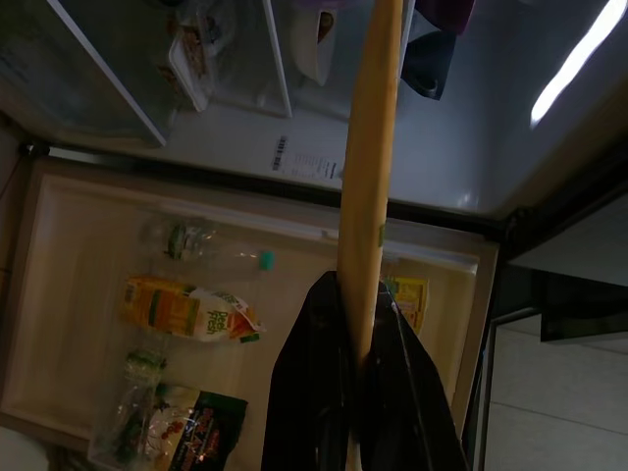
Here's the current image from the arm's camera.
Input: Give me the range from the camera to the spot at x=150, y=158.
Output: ~68.8 centimeters.
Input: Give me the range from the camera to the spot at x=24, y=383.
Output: ~69.7 centimeters.
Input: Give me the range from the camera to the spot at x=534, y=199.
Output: ~56.5 centimeters.
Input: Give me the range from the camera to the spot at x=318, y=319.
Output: ~7.6 centimeters.
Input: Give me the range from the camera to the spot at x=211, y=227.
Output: ~61.5 centimeters.
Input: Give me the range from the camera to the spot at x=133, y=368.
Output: ~59.6 centimeters.
